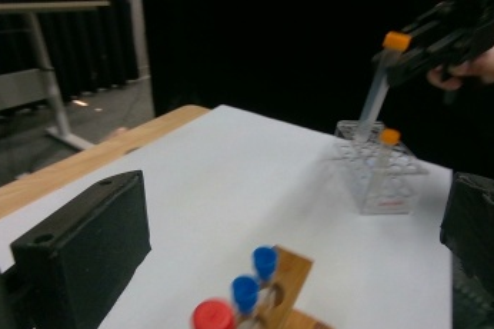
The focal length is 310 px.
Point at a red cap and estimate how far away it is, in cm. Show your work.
Location: (213, 312)
Edge pixels: (193, 321), (233, 321)
Size in pixels = 233 − 193 = 40 px
Physical size ≈ 1.9 cm
Distance from the camera = focal length × physical size / size in pixels = 310 × 1.9 / 40 = 14.7 cm
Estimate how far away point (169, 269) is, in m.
0.33
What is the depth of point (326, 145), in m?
0.61
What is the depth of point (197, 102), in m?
1.62
